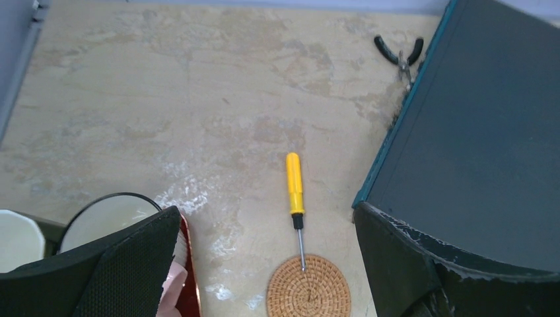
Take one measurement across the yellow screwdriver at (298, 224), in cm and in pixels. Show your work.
Real size ≈ 14.5 cm
Opposite edges: (292, 152), (302, 270)
Apparent size = sqrt((302 - 292)^2 + (270 - 152)^2) = 118 px
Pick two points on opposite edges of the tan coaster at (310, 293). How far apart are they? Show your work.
Real size ≈ 9.3 cm
Opposite edges: (268, 285), (347, 285)
Apparent size = 347 - 268 = 79 px
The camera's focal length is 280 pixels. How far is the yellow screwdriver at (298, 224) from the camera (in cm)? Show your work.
Distance from the camera = focal length * real size / apparent size = 280 * 14.5 / 118 = 34.4 cm
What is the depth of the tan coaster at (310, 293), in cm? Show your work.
Distance from the camera = focal length * real size / apparent size = 280 * 9.3 / 79 = 33.0 cm
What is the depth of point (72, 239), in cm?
23.6
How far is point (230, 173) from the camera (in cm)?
37.3
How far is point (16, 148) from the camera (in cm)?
36.1
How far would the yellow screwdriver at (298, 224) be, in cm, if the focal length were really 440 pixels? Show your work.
Distance from the camera = focal length * real size / apparent size = 440 * 14.5 / 118 = 54.1 cm
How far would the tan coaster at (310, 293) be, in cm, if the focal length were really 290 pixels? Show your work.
Distance from the camera = focal length * real size / apparent size = 290 * 9.3 / 79 = 34.1 cm
